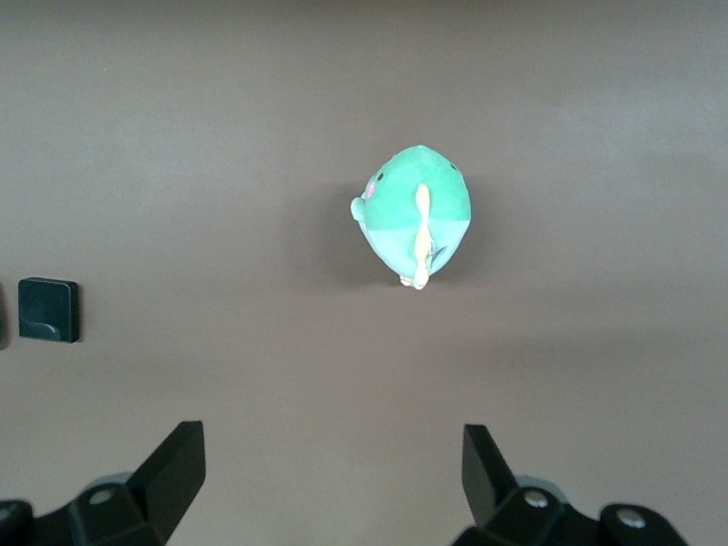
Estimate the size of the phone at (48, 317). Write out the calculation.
Real span ≈ 8.5 cm
Opposite edges: (48, 279), (48, 340)
Apparent span = 340 - 279 = 61 px
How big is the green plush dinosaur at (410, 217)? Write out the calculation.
Real span ≈ 11.5 cm
Opposite edges: (376, 255), (456, 168)
Apparent span = sqrt((456 - 376)^2 + (255 - 168)^2) = 118 px
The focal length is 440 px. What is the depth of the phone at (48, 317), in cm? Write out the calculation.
Distance = focal length * real span / apparent span = 440 * 8.5 / 61 = 61.3 cm
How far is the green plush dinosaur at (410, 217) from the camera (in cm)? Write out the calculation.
Distance = focal length * real span / apparent span = 440 * 11.5 / 118 = 42.9 cm
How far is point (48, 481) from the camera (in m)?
0.647
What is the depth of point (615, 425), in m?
0.606
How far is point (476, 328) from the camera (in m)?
0.591
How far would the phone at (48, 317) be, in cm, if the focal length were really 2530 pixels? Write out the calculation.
Distance = focal length * real span / apparent span = 2530 * 8.5 / 61 = 352.5 cm
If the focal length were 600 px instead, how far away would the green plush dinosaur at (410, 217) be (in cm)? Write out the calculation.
Distance = focal length * real span / apparent span = 600 * 11.5 / 118 = 58.5 cm
